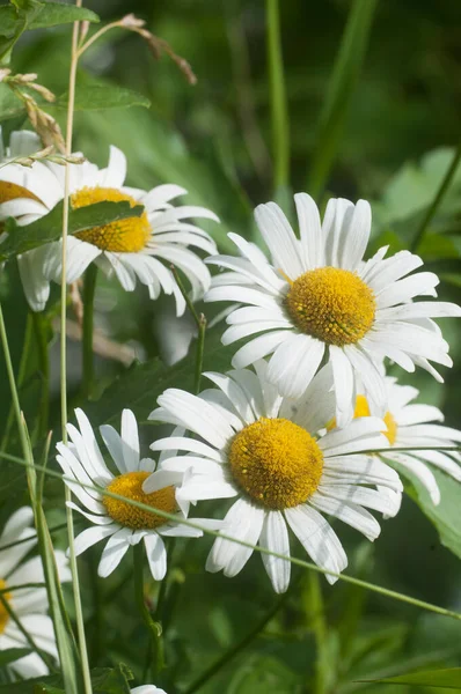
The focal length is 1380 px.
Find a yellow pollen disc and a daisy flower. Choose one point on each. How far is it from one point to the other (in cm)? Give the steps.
Yellow pollen disc: pixel (276, 463), depth ≈ 25.0 cm
Daisy flower: pixel (273, 469), depth ≈ 25.1 cm
Gap across the image ≈ 0.1 cm
Depth gap = 25.1 - 25.0 = 0.1 cm
Distance = sqrt(gap across the image^2 + depth gap^2) = sqrt(0.1^2 + 0.1^2) = 0.1 cm
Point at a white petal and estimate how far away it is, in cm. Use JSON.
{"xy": [277, 545], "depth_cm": 24.5}
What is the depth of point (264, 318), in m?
0.260
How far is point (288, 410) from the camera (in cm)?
26.4
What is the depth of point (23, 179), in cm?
28.0
